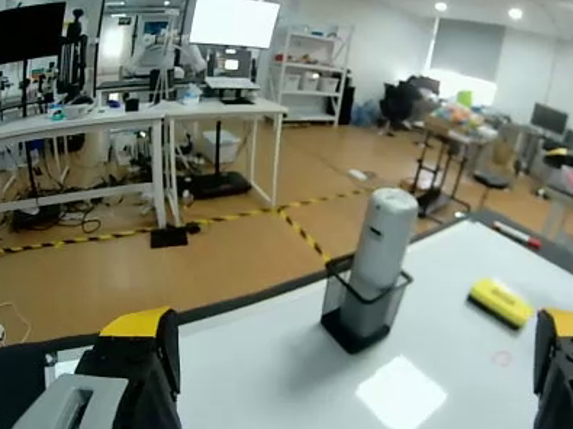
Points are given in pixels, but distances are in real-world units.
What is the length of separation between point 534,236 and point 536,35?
5.04 meters

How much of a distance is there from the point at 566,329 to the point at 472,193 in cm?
344.1

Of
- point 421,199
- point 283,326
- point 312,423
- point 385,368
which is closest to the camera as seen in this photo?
point 312,423

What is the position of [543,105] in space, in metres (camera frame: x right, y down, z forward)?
(3.694, -1.574, 3.123)

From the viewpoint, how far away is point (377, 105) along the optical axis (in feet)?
17.75

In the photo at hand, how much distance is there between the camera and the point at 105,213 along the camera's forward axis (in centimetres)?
198.8

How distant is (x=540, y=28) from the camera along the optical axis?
284.8cm

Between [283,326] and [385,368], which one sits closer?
[385,368]

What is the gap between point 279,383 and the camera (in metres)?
0.31

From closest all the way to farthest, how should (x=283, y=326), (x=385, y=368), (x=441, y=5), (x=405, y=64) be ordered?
1. (x=385, y=368)
2. (x=283, y=326)
3. (x=441, y=5)
4. (x=405, y=64)

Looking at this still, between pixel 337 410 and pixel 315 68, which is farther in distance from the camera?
pixel 315 68

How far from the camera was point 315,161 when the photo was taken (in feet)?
10.90

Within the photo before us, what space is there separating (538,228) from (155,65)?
4.05m

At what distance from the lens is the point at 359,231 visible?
2141mm

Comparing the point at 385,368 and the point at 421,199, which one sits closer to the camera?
the point at 385,368

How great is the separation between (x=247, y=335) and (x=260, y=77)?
5.02 m

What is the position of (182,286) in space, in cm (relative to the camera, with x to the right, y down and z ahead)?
(-55.4, 37.3, 151.1)

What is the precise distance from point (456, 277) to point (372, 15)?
18.168ft

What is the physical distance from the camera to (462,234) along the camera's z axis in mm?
616

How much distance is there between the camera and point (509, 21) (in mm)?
3165

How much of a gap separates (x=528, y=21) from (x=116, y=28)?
22.702 feet

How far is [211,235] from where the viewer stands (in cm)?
193.2

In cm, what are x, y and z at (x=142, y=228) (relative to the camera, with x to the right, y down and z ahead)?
(-97.3, 11.1, 190.9)
